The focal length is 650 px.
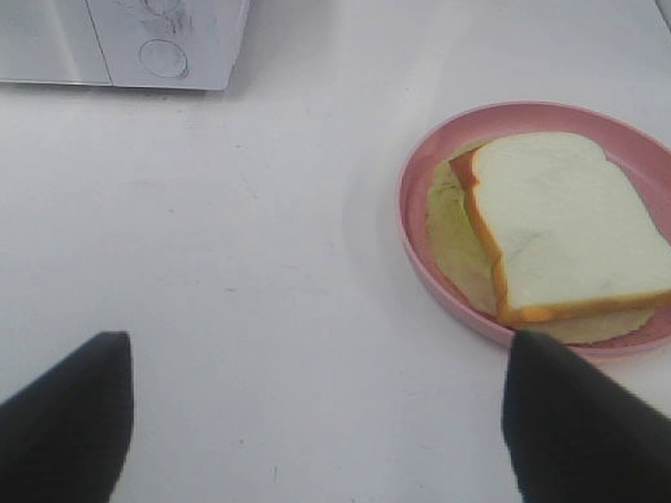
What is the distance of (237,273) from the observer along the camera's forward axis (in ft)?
1.39

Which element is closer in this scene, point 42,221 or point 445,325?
point 445,325

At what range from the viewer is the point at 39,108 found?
0.52 meters

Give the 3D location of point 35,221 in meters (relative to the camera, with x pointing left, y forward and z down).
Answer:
(0.208, 0.449, -0.021)

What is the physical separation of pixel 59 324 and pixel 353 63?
321 millimetres

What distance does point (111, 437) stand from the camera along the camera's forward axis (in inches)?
4.26

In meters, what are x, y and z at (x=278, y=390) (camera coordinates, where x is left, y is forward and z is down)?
(0.032, 0.378, 0.079)

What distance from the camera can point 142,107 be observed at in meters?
0.52

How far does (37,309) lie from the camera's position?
0.41 metres

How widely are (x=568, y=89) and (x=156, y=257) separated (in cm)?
36.2

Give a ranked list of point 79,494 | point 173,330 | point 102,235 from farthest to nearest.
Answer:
1. point 102,235
2. point 173,330
3. point 79,494

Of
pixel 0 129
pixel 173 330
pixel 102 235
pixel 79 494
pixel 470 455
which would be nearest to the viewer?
pixel 79 494

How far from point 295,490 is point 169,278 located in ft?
0.51

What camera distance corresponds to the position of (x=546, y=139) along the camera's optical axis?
43.2 centimetres

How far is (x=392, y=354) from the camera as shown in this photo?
1.287 feet

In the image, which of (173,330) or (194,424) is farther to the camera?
(173,330)

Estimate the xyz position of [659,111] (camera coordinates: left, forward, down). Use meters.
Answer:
(-0.262, 0.529, -0.114)

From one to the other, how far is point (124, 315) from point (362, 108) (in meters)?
0.25

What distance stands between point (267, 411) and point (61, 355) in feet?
0.42

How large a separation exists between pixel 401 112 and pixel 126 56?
21.8cm

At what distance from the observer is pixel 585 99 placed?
53.6 centimetres

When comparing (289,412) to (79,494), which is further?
(289,412)

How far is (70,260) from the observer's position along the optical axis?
1.409 ft
